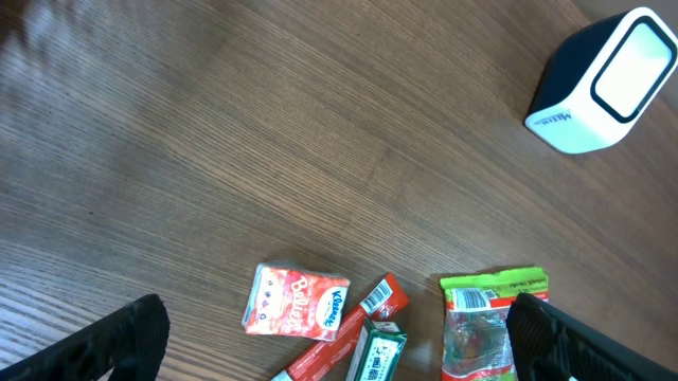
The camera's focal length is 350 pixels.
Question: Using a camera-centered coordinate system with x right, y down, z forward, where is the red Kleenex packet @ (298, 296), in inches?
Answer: -1.2, 3.1, 10.2

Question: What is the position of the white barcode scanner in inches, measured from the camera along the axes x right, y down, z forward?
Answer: 10.1, -4.7, 12.7

